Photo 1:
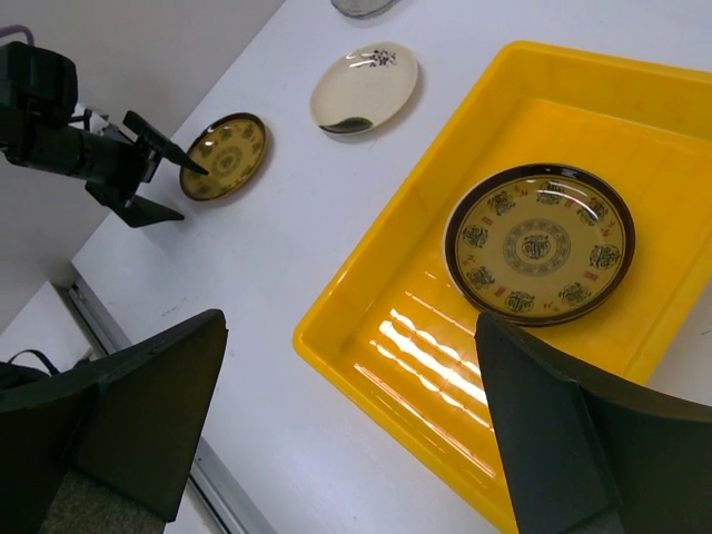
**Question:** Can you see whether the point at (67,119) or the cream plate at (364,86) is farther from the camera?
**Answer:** The cream plate at (364,86) is further away.

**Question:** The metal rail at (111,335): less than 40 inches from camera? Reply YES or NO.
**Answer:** YES

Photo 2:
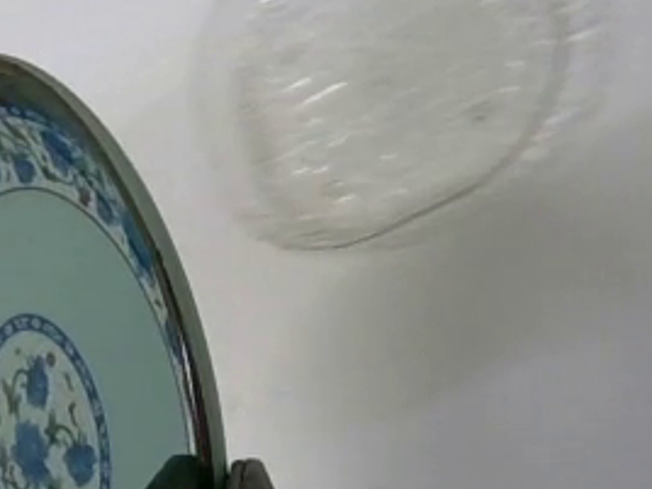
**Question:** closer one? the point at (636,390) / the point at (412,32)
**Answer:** The point at (636,390), it seems.

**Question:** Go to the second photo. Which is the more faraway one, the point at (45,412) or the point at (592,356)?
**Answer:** The point at (592,356), by depth.

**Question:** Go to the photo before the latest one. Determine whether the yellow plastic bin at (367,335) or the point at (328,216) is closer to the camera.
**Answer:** The closer one is the yellow plastic bin at (367,335).

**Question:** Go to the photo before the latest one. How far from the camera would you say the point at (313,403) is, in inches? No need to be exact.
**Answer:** That's 17 inches.

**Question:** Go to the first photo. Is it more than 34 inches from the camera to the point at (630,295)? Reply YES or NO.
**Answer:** NO

